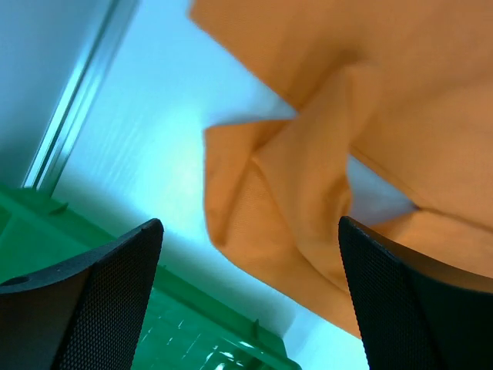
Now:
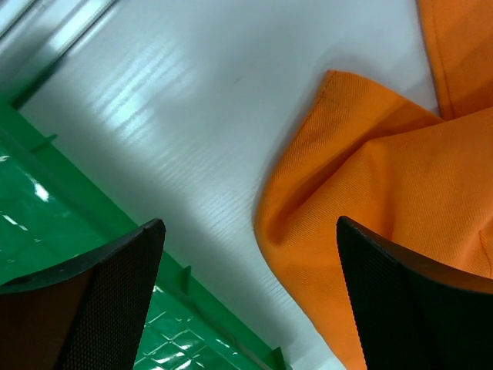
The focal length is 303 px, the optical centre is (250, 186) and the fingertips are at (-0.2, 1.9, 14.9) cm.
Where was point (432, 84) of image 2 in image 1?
[284, 101]
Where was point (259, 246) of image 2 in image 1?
[216, 249]
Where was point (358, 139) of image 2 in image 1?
[247, 159]
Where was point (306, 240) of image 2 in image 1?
[241, 236]
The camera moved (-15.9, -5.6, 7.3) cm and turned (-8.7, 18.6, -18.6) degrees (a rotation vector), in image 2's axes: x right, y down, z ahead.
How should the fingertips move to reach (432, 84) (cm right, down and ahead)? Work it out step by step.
In image 1: (284, 101)
Lens distortion: small
With the camera's turn undone = (284, 101) rotated by (8.7, -18.6, 18.6) degrees = (220, 49)
Shift in x = 220 − 432 = -212 px
Pixels from centre = 220 − 250 = -30 px
Depth = (focal length × move right − pixels from centre × move ahead) ÷ shift = (303 × (-15.9) − (-30) × 7.3) ÷ (-212) = (-4817.7 − (-219)) ÷ (-212) = -4598.7 ÷ (-212) = 21.7 cm
Right of the camera ≈ 13.2 cm
Down from the camera ≈ -7.4 cm
Offset = (right, down, depth) − fingertips = (13.2, -7.4, 21.7) − (-0.2, 1.9, 14.9) = (13.4, -9.3, 6.8) cm
Between the fingers? no
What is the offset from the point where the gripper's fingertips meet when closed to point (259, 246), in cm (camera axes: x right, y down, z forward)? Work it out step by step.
In image 1: (216, 249)
Lens distortion: small
With the camera's turn undone = (216, 249) rotated by (8.7, -18.6, 18.6) degrees = (99, 174)
Shift in x = 99 − 259 = -160 px
Pixels from centre = 99 − 250 = -151 px
Depth = (focal length × move right − pixels from centre × move ahead) ÷ shift = (303 × (-15.9) − (-151) × 7.3) ÷ (-160) = (-4817.7 − (-1102.3)) ÷ (-160) = -3715.4 ÷ (-160) = 23.2 cm
Right of the camera = (x − centre x) × depth ÷ focal length = (259 − 250) × 23.2 ÷ 303 = 0.7 cm
Down from the camera = (y − centre y) × depth ÷ focal length = (246 − 186) × 23.2 ÷ 303 = 4.6 cm
Offset = (right, down, depth) − fingertips = (0.7, 4.6, 23.2) − (-0.2, 1.9, 14.9) = (0.9, 2.7, 8.3) cm
Between the fingers? no
